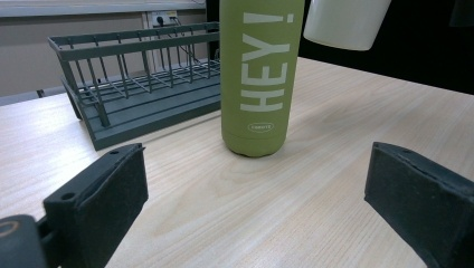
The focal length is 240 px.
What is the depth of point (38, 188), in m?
0.209
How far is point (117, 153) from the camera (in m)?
0.084
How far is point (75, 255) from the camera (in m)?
0.060
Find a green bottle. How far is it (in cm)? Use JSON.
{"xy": [261, 24], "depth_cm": 18.1}
